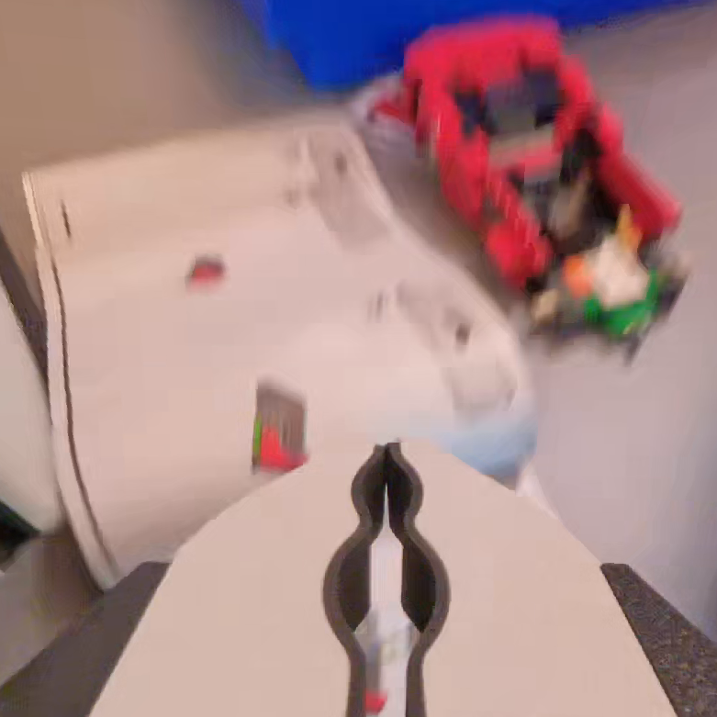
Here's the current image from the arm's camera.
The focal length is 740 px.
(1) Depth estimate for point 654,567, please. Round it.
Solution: 20 centimetres
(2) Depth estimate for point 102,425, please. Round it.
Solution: 21 centimetres
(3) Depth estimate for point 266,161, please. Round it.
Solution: 33 centimetres
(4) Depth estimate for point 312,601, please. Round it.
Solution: 8 centimetres
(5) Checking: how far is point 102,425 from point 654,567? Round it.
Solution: 16 centimetres
